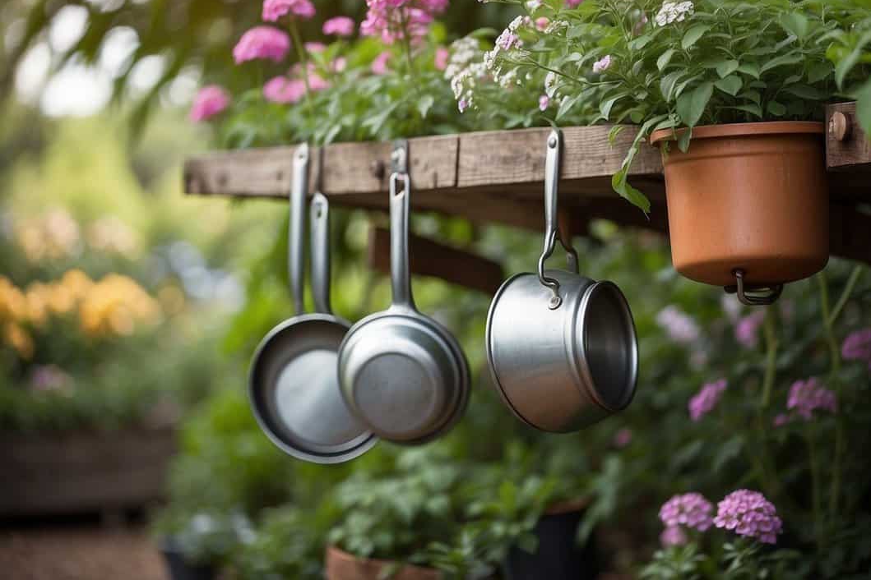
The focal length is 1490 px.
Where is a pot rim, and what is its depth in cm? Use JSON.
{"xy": [741, 130], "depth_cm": 138.9}
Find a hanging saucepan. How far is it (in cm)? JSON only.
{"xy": [306, 352], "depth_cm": 180.5}
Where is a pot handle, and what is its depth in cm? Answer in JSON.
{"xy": [553, 218], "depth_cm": 148.8}
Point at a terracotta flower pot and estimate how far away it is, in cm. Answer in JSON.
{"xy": [749, 203], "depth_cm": 140.0}
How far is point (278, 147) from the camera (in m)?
1.82
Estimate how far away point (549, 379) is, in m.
1.47
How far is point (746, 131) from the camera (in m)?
1.39
